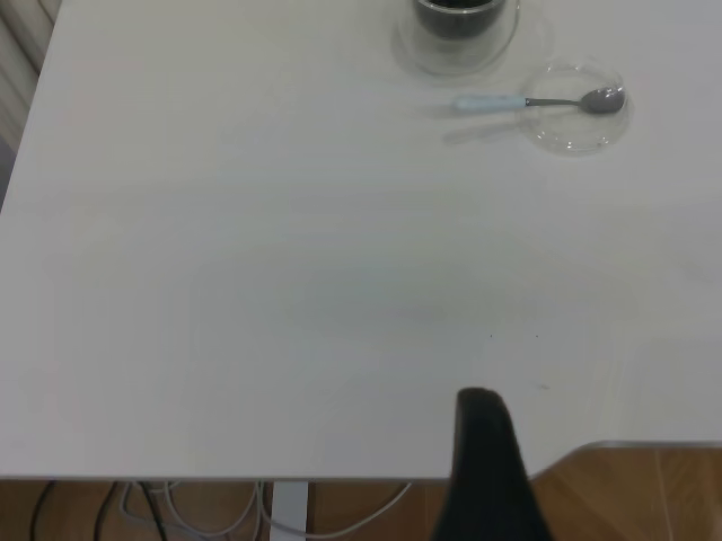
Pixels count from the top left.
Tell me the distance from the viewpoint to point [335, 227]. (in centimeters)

~52.6 centimeters

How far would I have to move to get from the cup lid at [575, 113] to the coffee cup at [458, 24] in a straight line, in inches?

~4.7 inches

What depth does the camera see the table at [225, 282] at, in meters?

~0.510 meters

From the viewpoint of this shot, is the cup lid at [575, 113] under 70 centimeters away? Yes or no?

yes

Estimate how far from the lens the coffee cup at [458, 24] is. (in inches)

~21.1 inches

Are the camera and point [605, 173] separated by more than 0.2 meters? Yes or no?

yes

